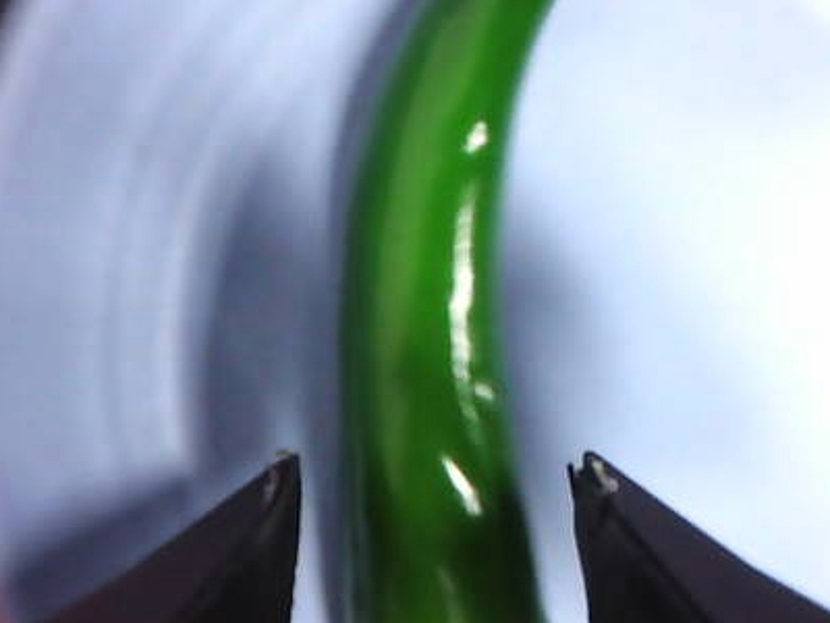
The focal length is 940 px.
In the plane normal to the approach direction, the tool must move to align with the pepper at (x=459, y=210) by 0.3cm to the right and 2.7cm up.
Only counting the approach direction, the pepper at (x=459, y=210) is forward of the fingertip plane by 5.0cm.
